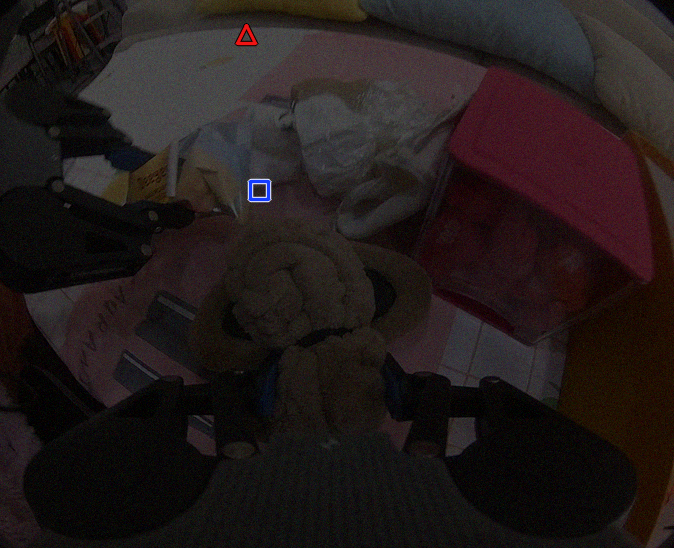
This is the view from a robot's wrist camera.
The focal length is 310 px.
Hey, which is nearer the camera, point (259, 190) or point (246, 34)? Point (259, 190).
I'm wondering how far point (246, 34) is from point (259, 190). 405 millimeters.
